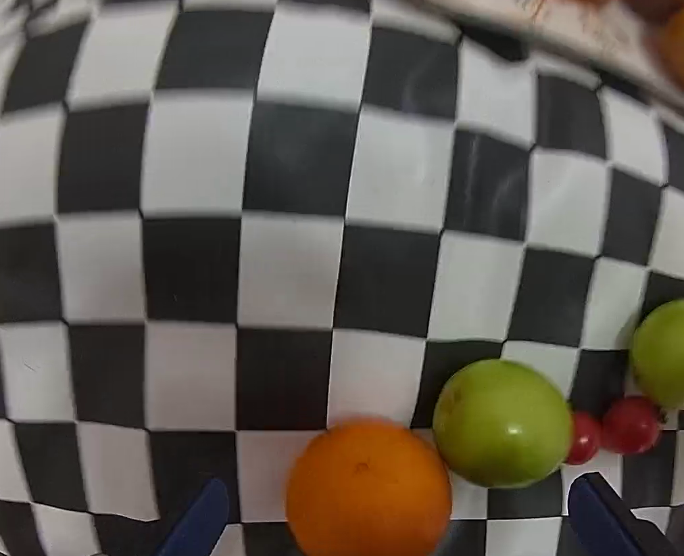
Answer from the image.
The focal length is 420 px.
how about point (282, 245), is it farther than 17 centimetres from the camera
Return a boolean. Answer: false
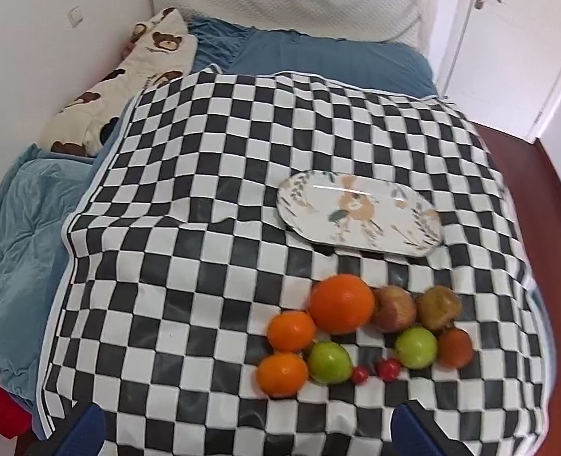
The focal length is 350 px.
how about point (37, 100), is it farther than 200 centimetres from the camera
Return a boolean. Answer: false
